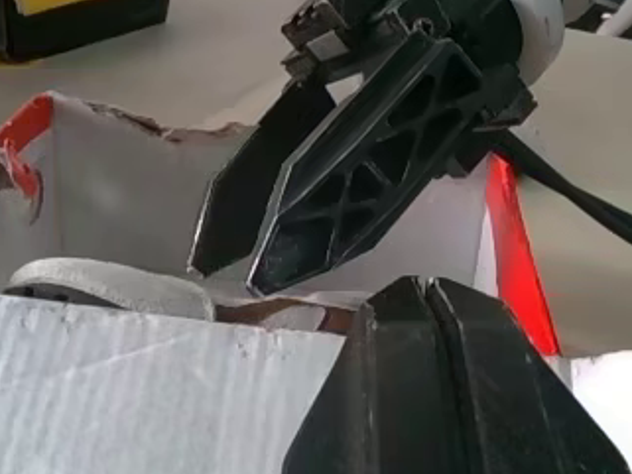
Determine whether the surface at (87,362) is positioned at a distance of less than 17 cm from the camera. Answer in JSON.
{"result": true}
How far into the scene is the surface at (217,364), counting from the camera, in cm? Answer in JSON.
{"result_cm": 10.9}
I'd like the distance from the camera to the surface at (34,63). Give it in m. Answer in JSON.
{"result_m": 0.571}
